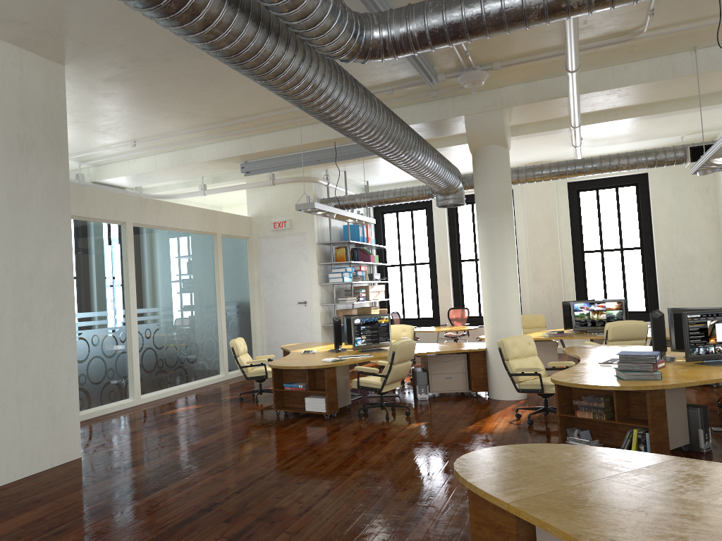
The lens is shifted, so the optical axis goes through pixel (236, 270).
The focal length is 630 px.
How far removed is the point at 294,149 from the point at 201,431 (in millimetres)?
5087

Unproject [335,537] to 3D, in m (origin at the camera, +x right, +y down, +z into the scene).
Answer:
(0.69, 1.84, 4.31)

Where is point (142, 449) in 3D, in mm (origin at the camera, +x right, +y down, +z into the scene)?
(-1075, 2058, 7201)

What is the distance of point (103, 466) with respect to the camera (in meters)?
6.51

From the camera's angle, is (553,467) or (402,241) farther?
(402,241)

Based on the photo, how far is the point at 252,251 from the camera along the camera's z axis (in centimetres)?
1429

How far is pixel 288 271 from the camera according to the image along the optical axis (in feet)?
45.7

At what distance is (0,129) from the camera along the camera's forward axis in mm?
6290

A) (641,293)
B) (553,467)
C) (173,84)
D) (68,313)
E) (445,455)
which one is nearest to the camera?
(553,467)

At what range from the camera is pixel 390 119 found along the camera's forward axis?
6938 mm

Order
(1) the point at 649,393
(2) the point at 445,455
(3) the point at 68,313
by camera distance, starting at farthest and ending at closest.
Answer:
(3) the point at 68,313, (2) the point at 445,455, (1) the point at 649,393

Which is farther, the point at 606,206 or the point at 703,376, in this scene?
the point at 606,206

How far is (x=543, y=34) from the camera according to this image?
7004mm

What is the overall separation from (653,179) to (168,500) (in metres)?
13.4

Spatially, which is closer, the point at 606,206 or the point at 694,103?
the point at 694,103

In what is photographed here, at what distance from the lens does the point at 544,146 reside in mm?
12879

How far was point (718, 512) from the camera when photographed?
2.47 meters

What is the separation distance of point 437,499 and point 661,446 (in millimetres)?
2188

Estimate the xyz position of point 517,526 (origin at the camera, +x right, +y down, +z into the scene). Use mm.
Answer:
(1310, 1195, 2915)

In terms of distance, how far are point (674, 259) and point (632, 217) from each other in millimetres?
8153

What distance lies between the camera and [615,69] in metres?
8.14

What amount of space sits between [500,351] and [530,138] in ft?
20.1

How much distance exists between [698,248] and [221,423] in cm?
1145
